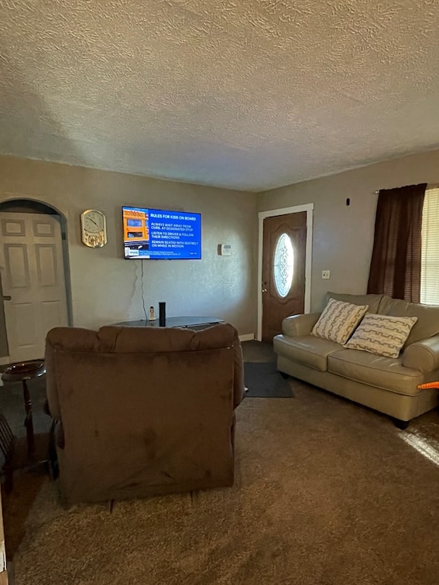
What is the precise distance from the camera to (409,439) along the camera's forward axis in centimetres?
245

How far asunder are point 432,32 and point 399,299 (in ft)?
8.49

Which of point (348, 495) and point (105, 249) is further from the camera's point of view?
point (105, 249)

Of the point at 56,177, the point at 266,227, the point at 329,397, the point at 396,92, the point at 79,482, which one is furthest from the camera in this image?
the point at 266,227

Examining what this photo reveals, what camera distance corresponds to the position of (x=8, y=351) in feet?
13.8

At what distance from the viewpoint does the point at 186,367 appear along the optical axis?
170cm

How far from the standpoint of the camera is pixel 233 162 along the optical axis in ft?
12.2

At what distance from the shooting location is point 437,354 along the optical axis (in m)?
2.54

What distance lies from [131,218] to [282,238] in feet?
7.38

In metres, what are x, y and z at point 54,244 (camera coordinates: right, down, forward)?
(-2.13, -0.61, 4.37)

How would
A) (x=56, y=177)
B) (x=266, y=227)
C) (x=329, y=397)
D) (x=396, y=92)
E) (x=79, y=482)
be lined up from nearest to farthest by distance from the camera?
(x=79, y=482) < (x=396, y=92) < (x=329, y=397) < (x=56, y=177) < (x=266, y=227)

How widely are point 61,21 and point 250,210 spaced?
4052mm

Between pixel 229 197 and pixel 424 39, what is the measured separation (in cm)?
365

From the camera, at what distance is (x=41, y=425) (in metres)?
2.78

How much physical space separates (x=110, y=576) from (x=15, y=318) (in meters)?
3.57

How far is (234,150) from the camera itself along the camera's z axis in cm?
331

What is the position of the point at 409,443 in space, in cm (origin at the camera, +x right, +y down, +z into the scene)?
(142, 113, 238)

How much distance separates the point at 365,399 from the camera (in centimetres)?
286

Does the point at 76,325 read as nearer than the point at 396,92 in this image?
No

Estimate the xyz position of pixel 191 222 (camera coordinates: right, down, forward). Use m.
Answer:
(-0.38, -0.98, 4.67)

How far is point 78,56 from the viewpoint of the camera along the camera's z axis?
1.80 metres

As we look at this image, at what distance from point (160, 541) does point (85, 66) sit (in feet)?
8.29

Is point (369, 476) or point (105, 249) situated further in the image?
point (105, 249)
